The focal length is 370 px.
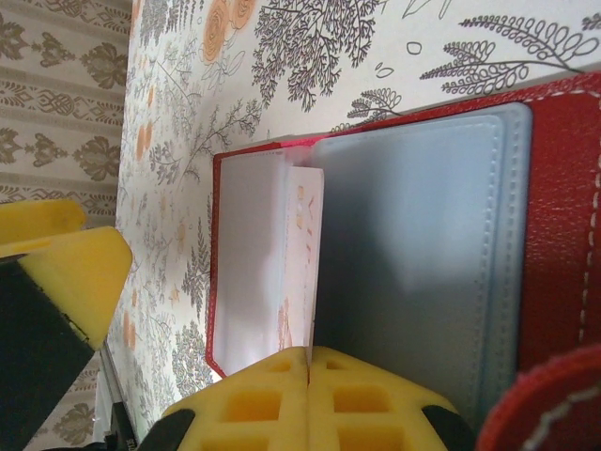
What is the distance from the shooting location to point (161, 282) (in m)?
0.29

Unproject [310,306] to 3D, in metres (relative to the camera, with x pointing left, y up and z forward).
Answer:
(-0.002, -0.019, 0.086)

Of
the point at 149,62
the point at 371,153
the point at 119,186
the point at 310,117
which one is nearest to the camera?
the point at 371,153

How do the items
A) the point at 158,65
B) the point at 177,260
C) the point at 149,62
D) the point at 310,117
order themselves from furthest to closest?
the point at 149,62 → the point at 158,65 → the point at 177,260 → the point at 310,117

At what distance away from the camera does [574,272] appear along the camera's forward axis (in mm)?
60

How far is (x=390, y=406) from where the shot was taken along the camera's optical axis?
0.221 ft

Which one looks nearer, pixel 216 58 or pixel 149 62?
pixel 216 58

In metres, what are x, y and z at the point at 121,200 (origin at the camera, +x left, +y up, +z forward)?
(0.238, 0.032, 0.477)

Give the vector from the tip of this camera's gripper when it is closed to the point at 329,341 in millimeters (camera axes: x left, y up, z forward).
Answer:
(-7, 1, 17)

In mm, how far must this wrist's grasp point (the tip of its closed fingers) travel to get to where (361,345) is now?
16

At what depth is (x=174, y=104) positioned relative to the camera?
28.5 cm

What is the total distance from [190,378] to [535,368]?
201 millimetres

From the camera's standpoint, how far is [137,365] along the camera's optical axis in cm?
34.7

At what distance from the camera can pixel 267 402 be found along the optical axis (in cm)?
7.1

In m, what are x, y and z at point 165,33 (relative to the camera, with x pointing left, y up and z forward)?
(0.122, 0.170, 0.323)

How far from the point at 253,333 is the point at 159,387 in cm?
17.3

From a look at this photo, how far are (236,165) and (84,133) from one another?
0.49m

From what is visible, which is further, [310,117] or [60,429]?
[60,429]

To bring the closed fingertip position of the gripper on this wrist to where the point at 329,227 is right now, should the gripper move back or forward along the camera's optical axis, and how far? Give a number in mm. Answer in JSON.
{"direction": "forward", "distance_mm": 18}

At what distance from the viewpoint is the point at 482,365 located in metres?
0.07

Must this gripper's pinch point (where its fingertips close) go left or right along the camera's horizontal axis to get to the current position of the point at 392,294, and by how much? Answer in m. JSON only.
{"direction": "right", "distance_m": 0.021}

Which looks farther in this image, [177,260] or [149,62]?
[149,62]

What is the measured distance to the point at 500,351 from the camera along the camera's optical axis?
0.07 metres

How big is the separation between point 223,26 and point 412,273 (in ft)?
0.61

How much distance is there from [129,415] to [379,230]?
38.8 cm

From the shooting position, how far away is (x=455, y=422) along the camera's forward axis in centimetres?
5.8

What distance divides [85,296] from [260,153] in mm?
82
